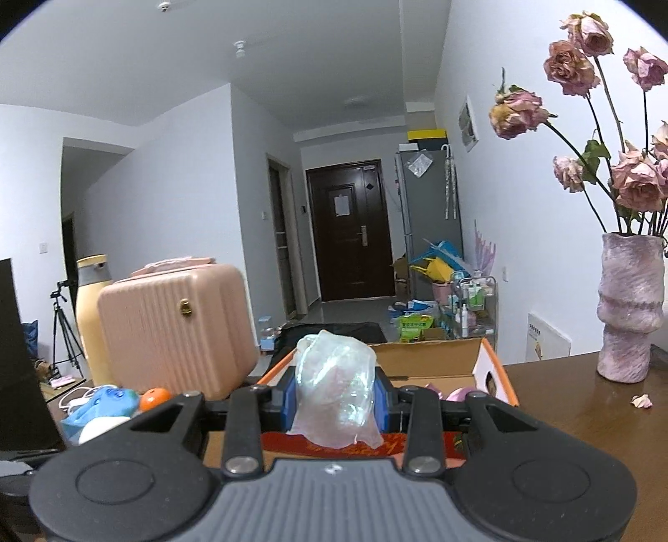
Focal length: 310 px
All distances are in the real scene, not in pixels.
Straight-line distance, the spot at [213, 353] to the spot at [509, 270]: 1.60 m.
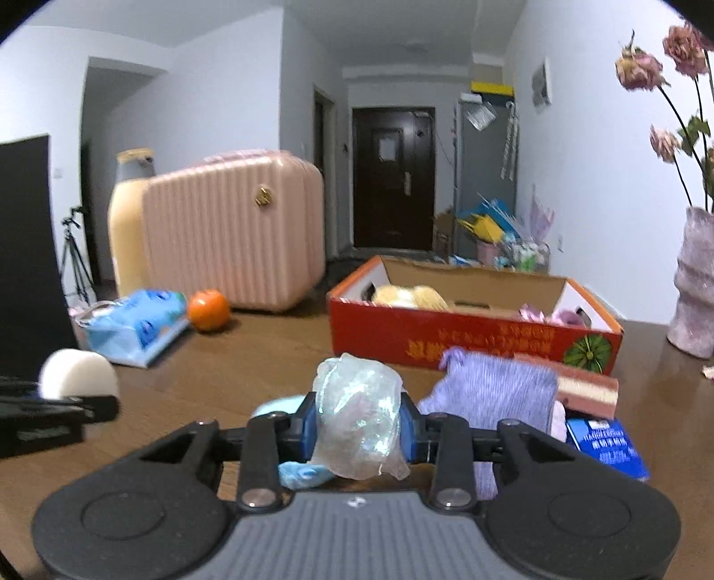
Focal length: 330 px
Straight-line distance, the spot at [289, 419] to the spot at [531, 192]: 2.55 m.
